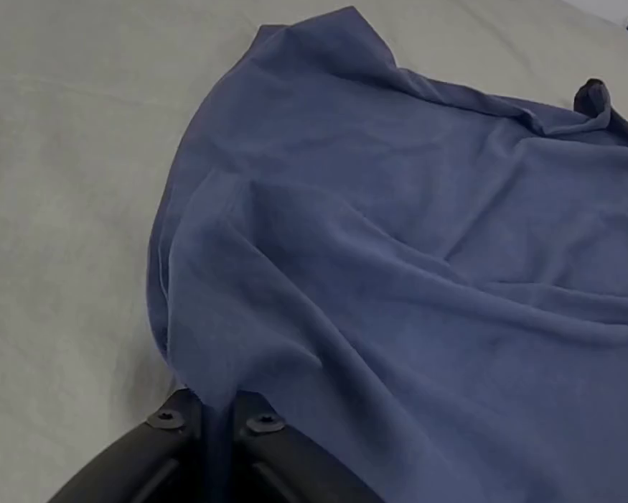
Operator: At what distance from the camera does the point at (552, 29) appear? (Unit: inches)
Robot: 21.1 in
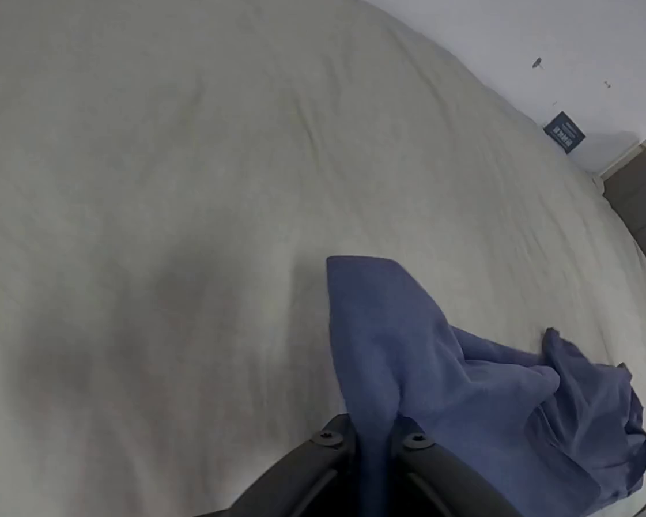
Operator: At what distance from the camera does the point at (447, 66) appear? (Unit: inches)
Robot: 26.2 in
